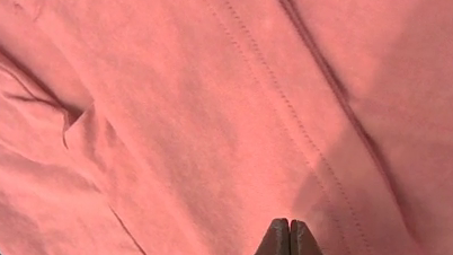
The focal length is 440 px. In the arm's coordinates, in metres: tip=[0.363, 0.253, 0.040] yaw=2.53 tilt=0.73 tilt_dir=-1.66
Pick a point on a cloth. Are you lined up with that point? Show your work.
Cloth: at (168, 75)
Spot straight below the gripper: (306, 216)
Error right in the image ≈ -0.057 m
Error up in the image ≈ 0.050 m
Image right, in the arm's axes = (cos(yaw), sin(yaw)) = (cos(2.53), sin(2.53)) = (-0.819, 0.574)
Image up, in the arm's axes = (-sin(yaw), cos(yaw)) = (-0.574, -0.819)
Move = error right × image right + error up × image up = -0.057 × (-0.819, 0.574) + 0.050 × (-0.574, -0.819) = (0.018, -0.074) m
Goal = tip + move = (0.363, 0.253) + (0.018, -0.074) = (0.381, 0.179) m
Length of the move = √(0.018² + (-0.074)²) = 0.076 m
Lined up (within 0.02 m)? 0.076 ≥ 0.02, so no
